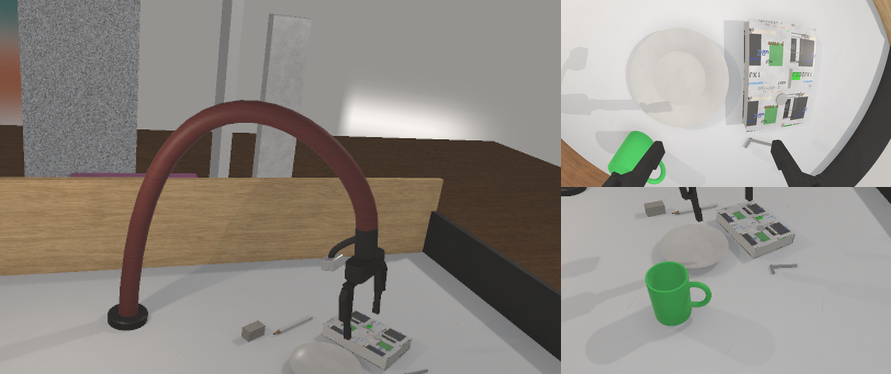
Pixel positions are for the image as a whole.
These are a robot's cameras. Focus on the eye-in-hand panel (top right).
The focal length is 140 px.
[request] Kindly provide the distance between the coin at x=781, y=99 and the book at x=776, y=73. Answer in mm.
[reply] 43 mm
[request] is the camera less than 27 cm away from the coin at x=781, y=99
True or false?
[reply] True
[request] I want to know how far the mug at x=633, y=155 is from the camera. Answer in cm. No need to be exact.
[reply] 18 cm
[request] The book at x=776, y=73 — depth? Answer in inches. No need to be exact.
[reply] 8 in
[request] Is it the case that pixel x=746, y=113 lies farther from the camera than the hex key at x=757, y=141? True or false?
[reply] False
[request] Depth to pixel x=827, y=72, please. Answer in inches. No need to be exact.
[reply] 9 in
